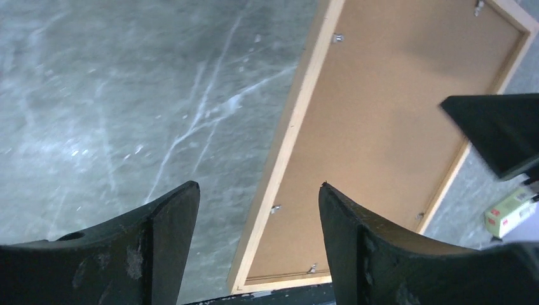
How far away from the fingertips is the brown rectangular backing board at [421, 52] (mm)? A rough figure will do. 292 mm.
